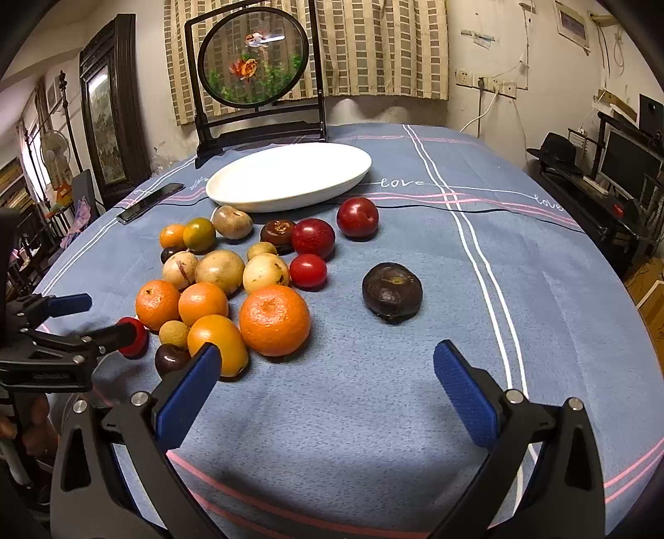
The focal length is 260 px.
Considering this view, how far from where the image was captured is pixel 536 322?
0.147 metres

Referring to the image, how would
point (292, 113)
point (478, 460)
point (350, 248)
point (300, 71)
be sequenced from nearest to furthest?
point (478, 460) → point (350, 248) → point (300, 71) → point (292, 113)

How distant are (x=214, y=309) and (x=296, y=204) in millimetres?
163

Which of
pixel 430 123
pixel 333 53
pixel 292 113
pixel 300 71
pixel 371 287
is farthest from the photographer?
pixel 292 113

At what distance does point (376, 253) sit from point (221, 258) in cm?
13.5

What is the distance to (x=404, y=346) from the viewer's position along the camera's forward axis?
0.512ft

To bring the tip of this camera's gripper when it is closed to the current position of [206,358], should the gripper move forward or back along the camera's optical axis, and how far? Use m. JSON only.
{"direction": "back", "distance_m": 0.038}

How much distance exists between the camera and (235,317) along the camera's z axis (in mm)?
187

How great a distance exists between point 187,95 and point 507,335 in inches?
64.30

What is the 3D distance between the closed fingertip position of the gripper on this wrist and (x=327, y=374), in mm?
32

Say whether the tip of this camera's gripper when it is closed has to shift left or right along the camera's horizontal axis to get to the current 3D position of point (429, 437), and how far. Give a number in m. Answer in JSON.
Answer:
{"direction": "right", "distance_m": 0.053}

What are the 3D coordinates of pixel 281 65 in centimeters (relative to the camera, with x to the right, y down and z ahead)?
(-11.4, -50.1, 46.6)

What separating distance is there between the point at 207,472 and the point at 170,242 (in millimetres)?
242

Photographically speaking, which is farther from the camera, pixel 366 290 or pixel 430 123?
pixel 430 123

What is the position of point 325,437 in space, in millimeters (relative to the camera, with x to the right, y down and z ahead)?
(-1, 89, 115)

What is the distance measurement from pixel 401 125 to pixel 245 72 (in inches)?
18.00

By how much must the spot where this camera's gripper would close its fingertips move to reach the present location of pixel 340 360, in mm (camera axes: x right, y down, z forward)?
(7, 20, 25)

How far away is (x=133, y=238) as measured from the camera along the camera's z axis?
0.314 meters

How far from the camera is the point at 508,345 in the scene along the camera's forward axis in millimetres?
139

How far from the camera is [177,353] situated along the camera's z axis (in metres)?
0.138

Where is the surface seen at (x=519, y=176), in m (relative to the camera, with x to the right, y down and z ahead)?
(0.362, -0.179, 0.360)

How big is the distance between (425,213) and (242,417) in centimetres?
26.6

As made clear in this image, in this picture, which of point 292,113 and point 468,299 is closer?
point 468,299

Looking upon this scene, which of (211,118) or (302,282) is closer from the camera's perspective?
(302,282)

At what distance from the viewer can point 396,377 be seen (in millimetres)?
140

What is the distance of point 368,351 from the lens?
0.157m

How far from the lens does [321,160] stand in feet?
1.391
